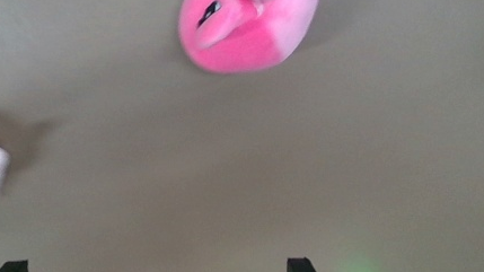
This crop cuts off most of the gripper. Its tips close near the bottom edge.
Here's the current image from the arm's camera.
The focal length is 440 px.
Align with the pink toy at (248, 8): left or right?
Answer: right
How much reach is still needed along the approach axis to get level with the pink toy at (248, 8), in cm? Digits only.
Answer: 32.5
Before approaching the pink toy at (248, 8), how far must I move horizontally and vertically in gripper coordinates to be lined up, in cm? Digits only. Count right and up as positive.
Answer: [8.0, 12.9]
